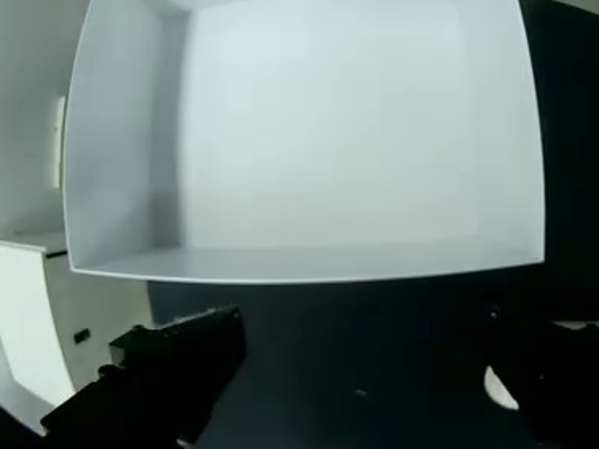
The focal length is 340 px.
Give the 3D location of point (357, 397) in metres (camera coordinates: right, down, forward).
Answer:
(0.061, 0.209, 0.363)

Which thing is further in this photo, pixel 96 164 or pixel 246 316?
pixel 246 316

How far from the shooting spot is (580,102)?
0.279m

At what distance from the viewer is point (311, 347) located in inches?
14.38

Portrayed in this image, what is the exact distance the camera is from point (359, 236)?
34.1 centimetres

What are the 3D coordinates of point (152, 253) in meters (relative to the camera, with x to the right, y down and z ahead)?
(-0.168, 0.035, 0.355)

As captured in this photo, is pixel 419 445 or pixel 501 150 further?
pixel 419 445

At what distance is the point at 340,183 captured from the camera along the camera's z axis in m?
0.339

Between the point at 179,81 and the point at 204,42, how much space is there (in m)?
0.056

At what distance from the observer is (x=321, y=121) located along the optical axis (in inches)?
13.22

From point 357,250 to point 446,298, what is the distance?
0.118 meters

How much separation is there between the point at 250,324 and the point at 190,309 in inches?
3.12

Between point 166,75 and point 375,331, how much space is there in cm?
38.8

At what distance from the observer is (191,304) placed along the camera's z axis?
0.388 meters

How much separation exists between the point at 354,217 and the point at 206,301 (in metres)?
0.200

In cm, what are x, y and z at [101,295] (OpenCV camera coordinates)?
(-39.5, 14.3, 57.0)

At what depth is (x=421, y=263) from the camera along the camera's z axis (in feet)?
0.785

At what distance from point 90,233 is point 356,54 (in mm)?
329

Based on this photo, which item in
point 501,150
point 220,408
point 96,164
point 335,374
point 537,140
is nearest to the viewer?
point 537,140

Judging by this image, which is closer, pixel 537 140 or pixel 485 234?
pixel 537 140

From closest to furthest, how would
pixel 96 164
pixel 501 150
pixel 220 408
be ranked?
pixel 501 150
pixel 96 164
pixel 220 408

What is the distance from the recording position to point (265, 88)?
0.343 m

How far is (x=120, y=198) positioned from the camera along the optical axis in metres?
0.329
